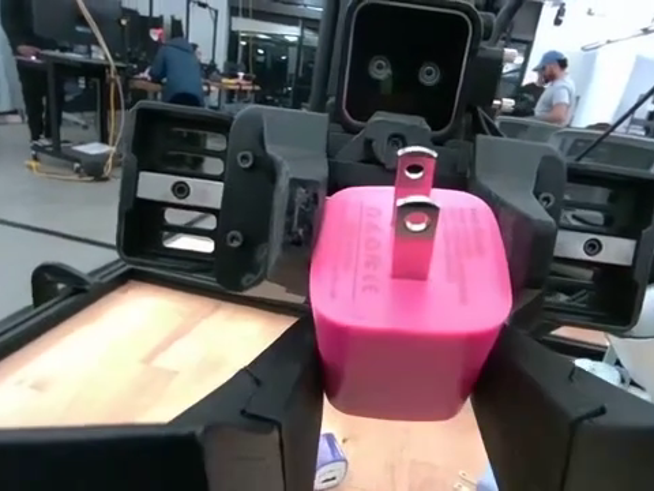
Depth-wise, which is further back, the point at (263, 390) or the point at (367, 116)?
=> the point at (367, 116)
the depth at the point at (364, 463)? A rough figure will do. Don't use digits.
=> fifteen inches
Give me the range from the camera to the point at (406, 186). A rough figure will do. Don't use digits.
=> three inches
